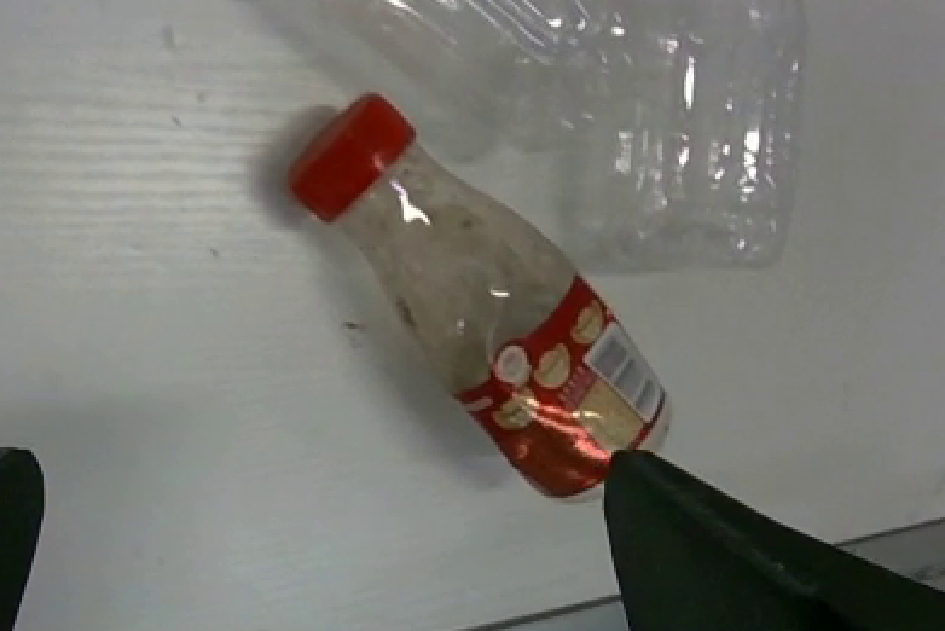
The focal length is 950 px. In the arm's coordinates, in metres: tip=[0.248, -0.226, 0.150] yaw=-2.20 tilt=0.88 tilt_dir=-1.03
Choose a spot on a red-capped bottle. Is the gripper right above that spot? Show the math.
Red-capped bottle: pixel (520, 339)
Where the gripper would land: (127, 377)
Gap right in the image ≈ 0.111 m
Gap up in the image ≈ 0.010 m
Image right, in the arm's axes = (cos(yaw), sin(yaw)) = (cos(-2.20), sin(-2.20)) = (-0.589, -0.808)
Image up, in the arm's axes = (-sin(yaw), cos(yaw)) = (0.808, -0.589)
Move = gap right × image right + gap up × image up = 0.111 × (-0.589, -0.808) + 0.010 × (0.808, -0.589) = (-0.057, -0.096) m
Goal = tip + move = (0.248, -0.226) + (-0.057, -0.096) = (0.191, -0.322) m
Length of the move = √((-0.057)² + (-0.096)²) = 0.112 m
Lined up (within 0.02 m)? 0.112 ≥ 0.02, so no
